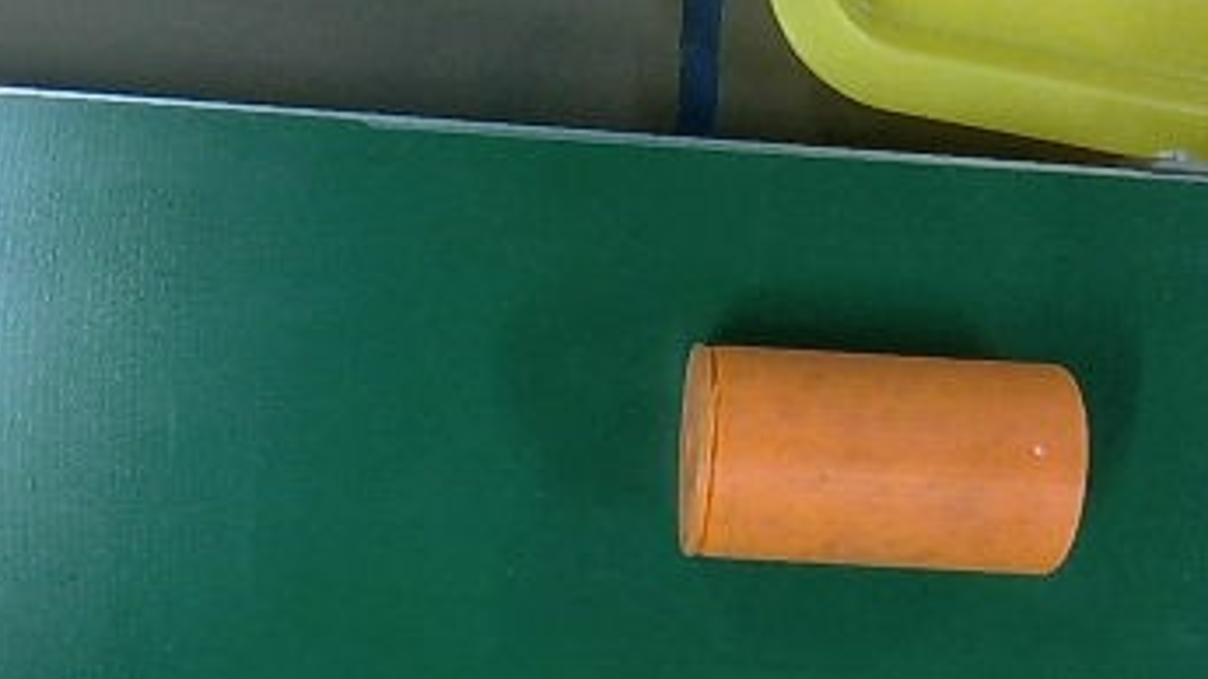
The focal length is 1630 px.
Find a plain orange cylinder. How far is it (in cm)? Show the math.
Position in the image: (908, 463)
Edges: (679, 449), (1088, 472)
Span in pixels = √((1088 − 679)² + (472 − 449)²) = 410 px
Actual span ≈ 8.5 cm
Depth = focal length × actual span ÷ span in pixels = 1630 × 8.5 ÷ 410 = 33.8 cm
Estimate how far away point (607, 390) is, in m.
0.365
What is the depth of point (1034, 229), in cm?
36.1
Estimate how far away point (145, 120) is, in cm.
34.7
